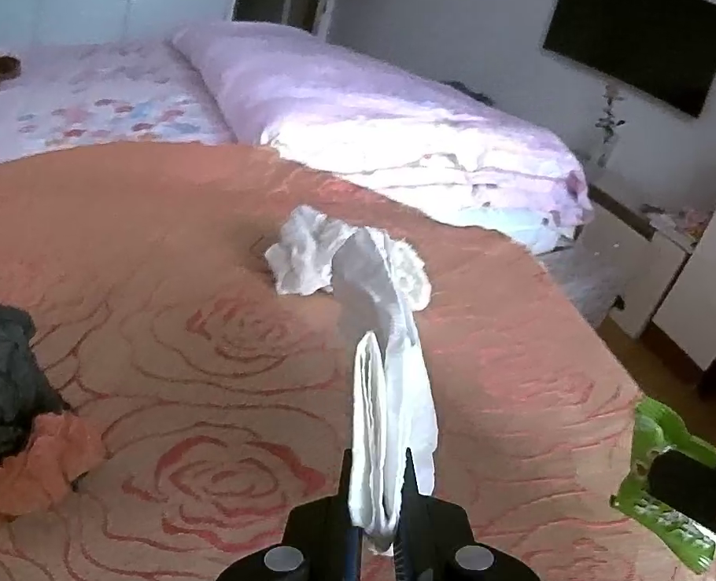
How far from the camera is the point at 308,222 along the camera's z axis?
0.864 ft

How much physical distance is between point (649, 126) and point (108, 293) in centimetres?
218.1

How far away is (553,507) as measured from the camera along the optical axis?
7.47 inches

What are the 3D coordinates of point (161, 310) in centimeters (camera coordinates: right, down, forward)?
(-10.1, 0.8, 23.6)

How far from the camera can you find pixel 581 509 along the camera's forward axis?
0.630 feet

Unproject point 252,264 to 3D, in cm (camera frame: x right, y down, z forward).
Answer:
(-6.4, -1.6, 29.0)

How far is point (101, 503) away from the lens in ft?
0.469

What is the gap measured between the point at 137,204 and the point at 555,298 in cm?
32.3

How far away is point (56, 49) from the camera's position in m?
1.712

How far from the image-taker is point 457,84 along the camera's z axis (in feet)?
8.800

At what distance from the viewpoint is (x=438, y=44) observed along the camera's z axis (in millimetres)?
2860

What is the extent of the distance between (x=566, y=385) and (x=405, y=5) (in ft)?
11.599

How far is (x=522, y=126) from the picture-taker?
1073 millimetres

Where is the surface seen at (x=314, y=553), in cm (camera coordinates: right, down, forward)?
(-0.8, 4.5, 7.5)

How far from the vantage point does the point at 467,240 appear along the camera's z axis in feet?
1.313

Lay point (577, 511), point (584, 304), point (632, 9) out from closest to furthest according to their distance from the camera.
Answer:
1. point (577, 511)
2. point (584, 304)
3. point (632, 9)

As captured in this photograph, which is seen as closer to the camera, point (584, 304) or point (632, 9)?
point (584, 304)

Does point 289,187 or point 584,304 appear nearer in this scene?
point 289,187

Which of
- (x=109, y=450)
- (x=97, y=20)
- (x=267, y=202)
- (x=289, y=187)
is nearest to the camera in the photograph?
(x=109, y=450)

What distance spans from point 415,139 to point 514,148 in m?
0.266

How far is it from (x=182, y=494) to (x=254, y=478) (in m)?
0.029

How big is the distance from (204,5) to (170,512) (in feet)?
12.330

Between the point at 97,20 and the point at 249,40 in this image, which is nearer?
the point at 249,40
